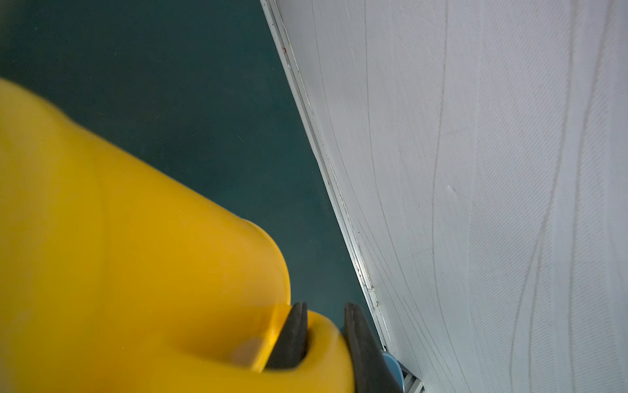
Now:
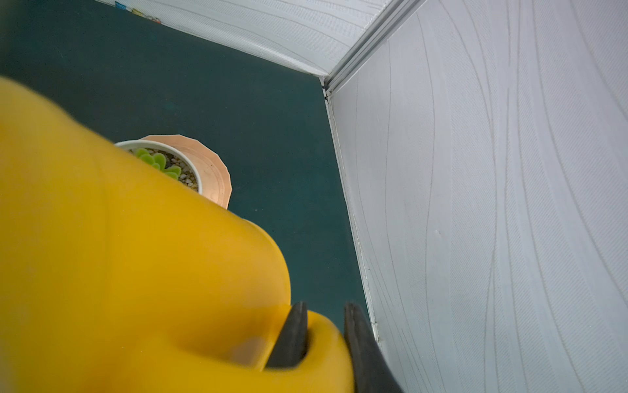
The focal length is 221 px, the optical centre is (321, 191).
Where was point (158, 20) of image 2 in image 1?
out of view
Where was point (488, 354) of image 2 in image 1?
[519, 339]
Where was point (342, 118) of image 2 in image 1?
[295, 21]
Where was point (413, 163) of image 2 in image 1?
[410, 82]
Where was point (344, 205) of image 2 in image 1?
[315, 161]
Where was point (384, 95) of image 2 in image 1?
out of view
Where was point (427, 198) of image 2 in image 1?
[436, 138]
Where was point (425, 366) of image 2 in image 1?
[432, 335]
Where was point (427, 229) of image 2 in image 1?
[434, 183]
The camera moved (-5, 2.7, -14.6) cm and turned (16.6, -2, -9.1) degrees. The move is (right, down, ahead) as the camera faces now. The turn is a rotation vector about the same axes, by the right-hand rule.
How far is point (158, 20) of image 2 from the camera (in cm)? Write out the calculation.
Match in image 1: out of view, so can't triangulate
Depth by eye ≈ 35.5 cm
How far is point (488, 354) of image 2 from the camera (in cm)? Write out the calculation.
Match in image 1: (519, 339)
Lens distortion: small, but non-square pixels can throw off triangulation
Depth by eye ≈ 32.8 cm
